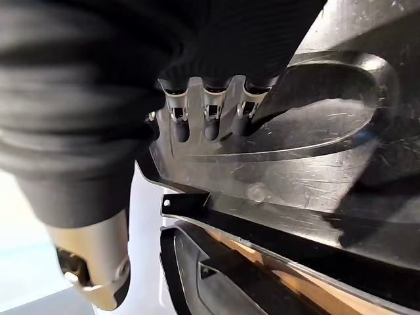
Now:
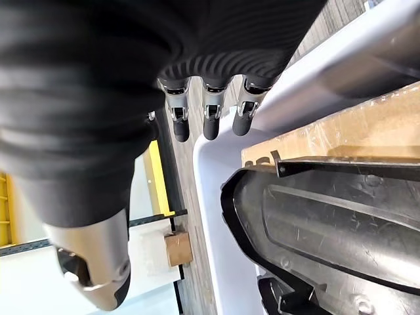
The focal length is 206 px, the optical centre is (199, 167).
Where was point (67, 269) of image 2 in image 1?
on the gripper
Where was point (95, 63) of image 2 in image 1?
on the gripper
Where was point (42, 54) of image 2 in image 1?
on the gripper
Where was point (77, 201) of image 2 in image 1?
on the gripper
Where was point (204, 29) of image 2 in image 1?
on the gripper
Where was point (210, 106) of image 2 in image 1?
on the gripper
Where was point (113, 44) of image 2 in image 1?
on the gripper
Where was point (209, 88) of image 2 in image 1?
on the gripper
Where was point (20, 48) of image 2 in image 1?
on the gripper
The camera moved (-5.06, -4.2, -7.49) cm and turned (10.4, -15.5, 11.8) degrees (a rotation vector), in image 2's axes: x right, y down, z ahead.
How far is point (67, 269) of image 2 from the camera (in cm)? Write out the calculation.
In image 1: it moves with the camera, so can't triangulate
Estimated depth ~ 6.8 cm
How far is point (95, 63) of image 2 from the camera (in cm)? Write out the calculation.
In image 1: it moves with the camera, so can't triangulate
Estimated depth ~ 4.4 cm
